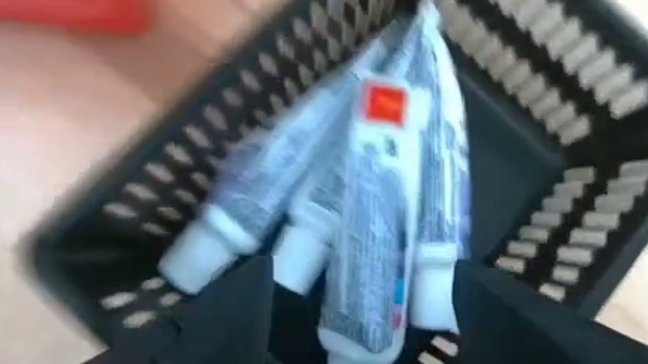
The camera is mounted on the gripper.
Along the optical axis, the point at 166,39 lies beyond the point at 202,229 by 5.3 centimetres.
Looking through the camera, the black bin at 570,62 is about 15.7 centimetres away.
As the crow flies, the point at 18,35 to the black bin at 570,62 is 18.8 centimetres.
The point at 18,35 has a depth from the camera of 17.2 centimetres.
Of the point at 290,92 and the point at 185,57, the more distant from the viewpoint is the point at 185,57.
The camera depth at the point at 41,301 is 15.7 centimetres.
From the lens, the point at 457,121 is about 15.2 centimetres away.
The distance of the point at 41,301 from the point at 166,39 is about 9.9 centimetres.
